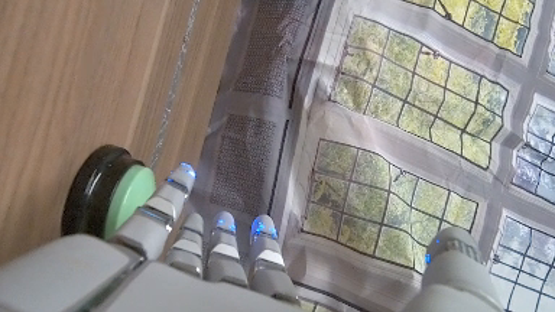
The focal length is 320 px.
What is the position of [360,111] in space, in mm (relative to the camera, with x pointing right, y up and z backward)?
(148, 69, -601)

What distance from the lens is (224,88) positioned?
644 mm

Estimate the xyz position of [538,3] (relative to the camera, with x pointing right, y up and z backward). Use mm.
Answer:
(526, 277, -721)

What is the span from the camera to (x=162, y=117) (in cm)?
35.8

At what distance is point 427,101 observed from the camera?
63.5 cm

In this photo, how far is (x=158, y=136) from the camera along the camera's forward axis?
0.36 m

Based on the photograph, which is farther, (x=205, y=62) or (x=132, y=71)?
(x=205, y=62)

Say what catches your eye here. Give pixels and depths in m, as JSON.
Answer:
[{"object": "green button", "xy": [119, 194], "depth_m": 0.219}]

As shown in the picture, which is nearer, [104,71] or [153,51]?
[104,71]

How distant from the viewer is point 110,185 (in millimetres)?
218

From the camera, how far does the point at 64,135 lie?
190 mm

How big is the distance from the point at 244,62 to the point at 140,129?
1.229ft

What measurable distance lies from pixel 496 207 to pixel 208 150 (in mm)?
577

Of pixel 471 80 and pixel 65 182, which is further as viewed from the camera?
pixel 471 80

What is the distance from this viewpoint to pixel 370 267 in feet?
1.83

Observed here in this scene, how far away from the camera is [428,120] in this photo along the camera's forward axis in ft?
2.07

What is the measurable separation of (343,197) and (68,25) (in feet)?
1.57

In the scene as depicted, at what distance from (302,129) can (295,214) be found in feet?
0.48
